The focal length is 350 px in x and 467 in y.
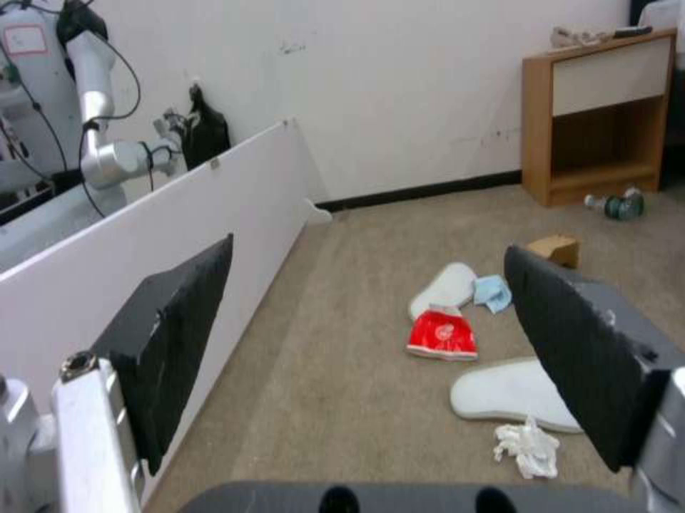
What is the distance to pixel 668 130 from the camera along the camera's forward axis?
1.26m

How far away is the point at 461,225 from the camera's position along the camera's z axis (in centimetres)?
142.4

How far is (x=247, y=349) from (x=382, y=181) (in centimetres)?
102.7

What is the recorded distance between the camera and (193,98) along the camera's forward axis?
5.929 feet

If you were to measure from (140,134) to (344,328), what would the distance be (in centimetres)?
161.1

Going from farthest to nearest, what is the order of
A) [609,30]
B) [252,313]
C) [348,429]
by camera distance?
1. [609,30]
2. [252,313]
3. [348,429]

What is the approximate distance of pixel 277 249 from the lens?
4.566ft

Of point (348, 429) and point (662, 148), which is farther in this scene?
point (662, 148)

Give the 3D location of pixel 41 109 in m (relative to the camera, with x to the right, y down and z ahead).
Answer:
(-0.909, -0.329, 1.041)

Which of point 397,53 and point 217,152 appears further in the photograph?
point 217,152

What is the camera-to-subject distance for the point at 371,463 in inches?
26.09

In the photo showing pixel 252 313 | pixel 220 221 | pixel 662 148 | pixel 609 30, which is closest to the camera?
pixel 220 221

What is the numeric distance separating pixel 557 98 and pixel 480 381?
99.7cm

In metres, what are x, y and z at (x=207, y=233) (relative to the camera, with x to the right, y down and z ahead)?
(-0.364, -0.043, 0.944)

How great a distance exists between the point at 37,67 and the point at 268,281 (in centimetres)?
84.6

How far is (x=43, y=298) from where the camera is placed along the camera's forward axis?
519mm

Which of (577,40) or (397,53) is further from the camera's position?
(397,53)

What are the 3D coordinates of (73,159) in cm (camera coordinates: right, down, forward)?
(-86.0, -22.7, 110.1)

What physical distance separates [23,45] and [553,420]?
153.8 cm

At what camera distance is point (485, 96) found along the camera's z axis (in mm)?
1607

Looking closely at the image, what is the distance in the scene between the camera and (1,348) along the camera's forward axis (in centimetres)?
46.3

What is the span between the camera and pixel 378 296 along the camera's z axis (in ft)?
3.70

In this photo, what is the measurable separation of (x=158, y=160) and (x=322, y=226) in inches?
30.73
